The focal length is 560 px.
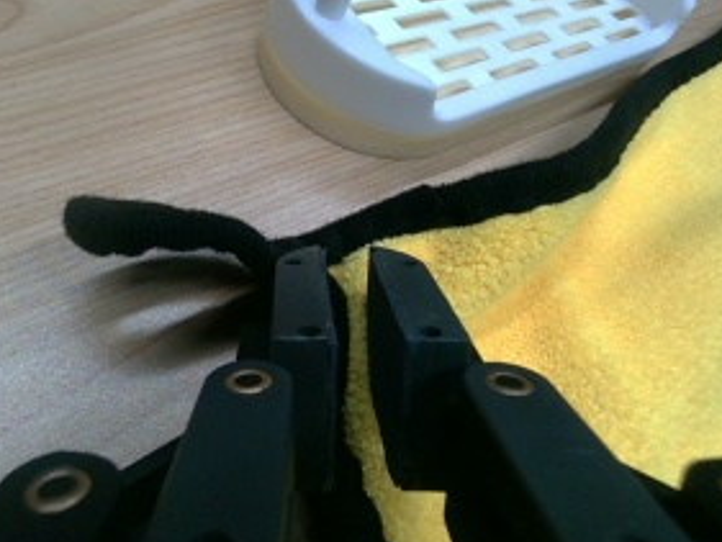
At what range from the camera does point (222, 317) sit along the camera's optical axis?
0.109 metres

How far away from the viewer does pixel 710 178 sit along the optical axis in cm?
19.0

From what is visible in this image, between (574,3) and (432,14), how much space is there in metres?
0.067

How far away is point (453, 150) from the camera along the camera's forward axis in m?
0.162

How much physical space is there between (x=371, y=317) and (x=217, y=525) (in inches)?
2.11

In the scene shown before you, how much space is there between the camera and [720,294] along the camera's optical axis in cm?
15.0

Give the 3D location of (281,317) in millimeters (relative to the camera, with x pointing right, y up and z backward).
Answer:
(-12, -7, -79)

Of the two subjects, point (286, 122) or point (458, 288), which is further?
point (286, 122)

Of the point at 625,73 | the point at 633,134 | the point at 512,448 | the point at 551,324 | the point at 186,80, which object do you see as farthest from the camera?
the point at 625,73

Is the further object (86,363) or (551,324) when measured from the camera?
(551,324)

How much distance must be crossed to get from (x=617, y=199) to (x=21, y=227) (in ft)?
0.500

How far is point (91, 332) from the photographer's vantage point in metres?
0.099

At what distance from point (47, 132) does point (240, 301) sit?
0.062 metres

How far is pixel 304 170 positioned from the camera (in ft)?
0.454

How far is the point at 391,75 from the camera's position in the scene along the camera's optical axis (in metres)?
0.128

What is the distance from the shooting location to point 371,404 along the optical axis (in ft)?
0.304

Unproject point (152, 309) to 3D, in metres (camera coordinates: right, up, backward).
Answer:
(-0.041, -0.008, -0.105)
